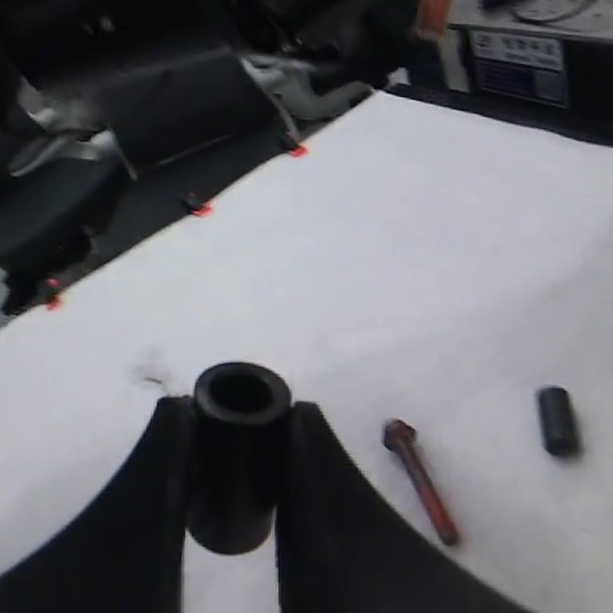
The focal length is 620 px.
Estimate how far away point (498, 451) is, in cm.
35.0
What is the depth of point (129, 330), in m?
0.60
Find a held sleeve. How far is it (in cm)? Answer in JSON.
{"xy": [236, 452], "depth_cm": 10.4}
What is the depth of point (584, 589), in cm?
28.2
